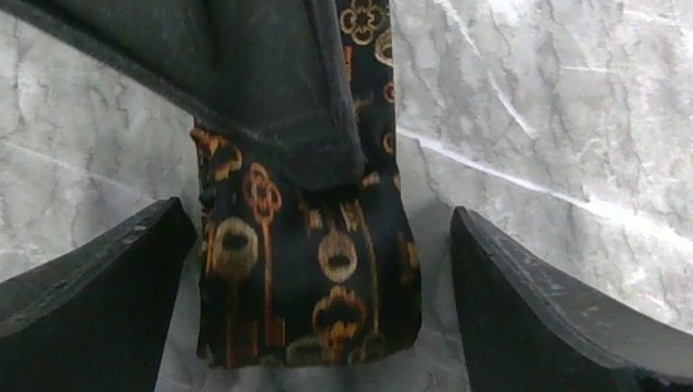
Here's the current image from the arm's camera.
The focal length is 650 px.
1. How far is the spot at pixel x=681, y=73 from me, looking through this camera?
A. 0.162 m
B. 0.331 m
A
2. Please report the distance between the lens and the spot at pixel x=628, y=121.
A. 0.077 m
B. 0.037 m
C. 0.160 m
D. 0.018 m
C
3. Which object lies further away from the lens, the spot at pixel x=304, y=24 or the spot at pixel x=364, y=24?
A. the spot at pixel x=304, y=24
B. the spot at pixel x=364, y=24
B
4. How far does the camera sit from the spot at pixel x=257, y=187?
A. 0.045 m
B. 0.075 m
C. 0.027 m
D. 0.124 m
D
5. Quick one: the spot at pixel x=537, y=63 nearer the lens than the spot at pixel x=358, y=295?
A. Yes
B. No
B
